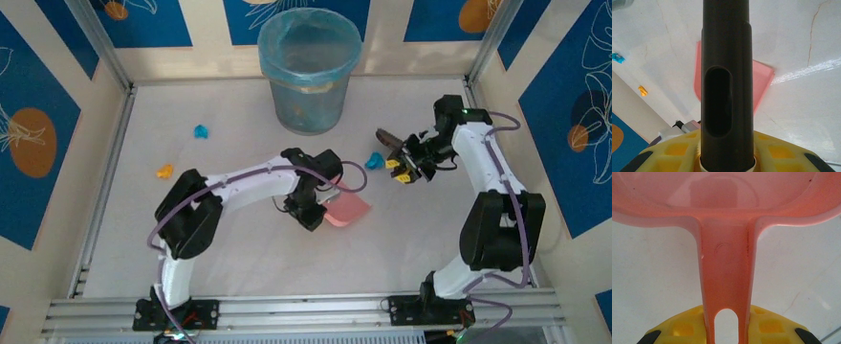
* **range point (740, 173) to the dustpan at pixel (718, 198) (centimeters):** 2.1
* **estimated 3D distance, point (746, 281) to point (704, 197) (centimeters):** 6.3
* **more remote of the dustpan at pixel (718, 198) and point (640, 303):** point (640, 303)
* **point (704, 197) observed depth (centimeters):** 9.9
